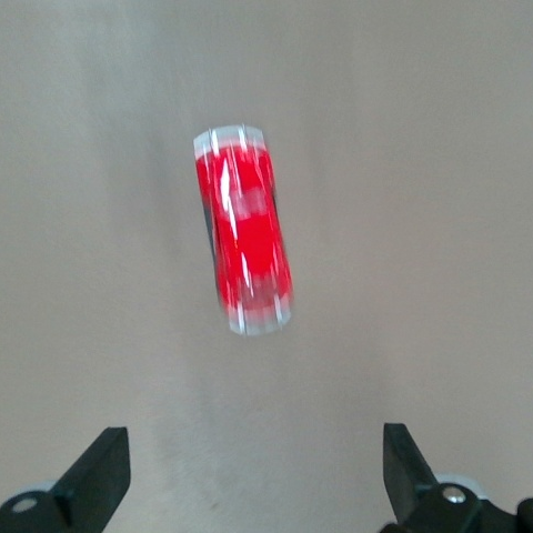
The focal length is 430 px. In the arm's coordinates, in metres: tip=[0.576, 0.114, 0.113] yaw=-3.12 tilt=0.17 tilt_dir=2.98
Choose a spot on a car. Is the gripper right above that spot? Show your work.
Car: at (233, 166)
Going straight down, the gripper lands at: (239, 345)
Gap right in the image ≈ -0.003 m
Gap up in the image ≈ 0.109 m
Image right, in the arm's axes = (cos(yaw), sin(yaw)) = (cos(-3.12), sin(-3.12)) = (-1.000, -0.022)
Image up, in the arm's axes = (-sin(yaw), cos(yaw)) = (0.022, -1.000)
Move = gap right × image right + gap up × image up = -0.003 × (-1.000, -0.022) + 0.109 × (0.022, -1.000) = (0.005, -0.109) m
Target = tip + move = (0.576, 0.114) + (0.005, -0.109) = (0.581, 0.005) m
Distance to move = √(0.005² + (-0.109)²) = 0.109 m
Lined up (within 0.02 m)? 0.109 ≥ 0.02, so no
